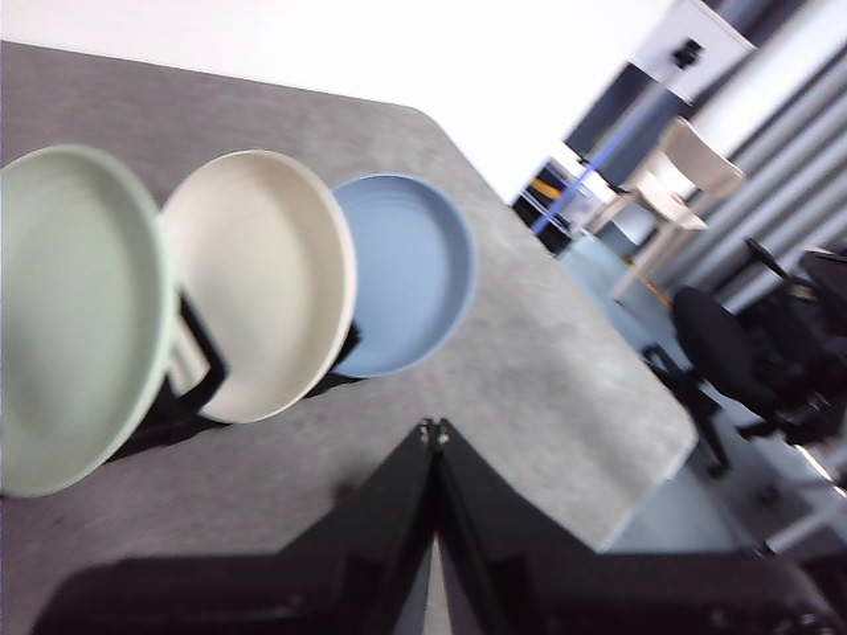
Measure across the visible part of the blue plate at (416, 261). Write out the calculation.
Physical span ≈ 18.5 cm
Opposite edges: (404, 176), (404, 367)
Apparent span = 367 − 176 = 191 px
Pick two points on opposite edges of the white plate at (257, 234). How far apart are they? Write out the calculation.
Physical span ≈ 19.2 cm
Opposite edges: (239, 153), (293, 401)
Apparent span = √((293 − 239)² + (401 − 153)²) = 254 px
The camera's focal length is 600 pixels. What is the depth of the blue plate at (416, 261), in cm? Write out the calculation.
Depth = focal length × physical span ÷ apparent span = 600 × 18.5 ÷ 191 = 58.1 cm
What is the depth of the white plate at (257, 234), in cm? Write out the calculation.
Depth = focal length × physical span ÷ apparent span = 600 × 19.2 ÷ 254 = 45.4 cm
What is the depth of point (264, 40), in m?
0.822
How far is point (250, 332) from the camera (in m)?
0.466
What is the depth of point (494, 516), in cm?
8.8
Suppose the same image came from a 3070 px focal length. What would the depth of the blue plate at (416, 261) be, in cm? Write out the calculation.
Depth = focal length × physical span ÷ apparent span = 3070 × 18.5 ÷ 191 = 297.4 cm
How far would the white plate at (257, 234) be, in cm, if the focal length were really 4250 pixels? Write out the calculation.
Depth = focal length × physical span ÷ apparent span = 4250 × 19.2 ÷ 254 = 321.3 cm
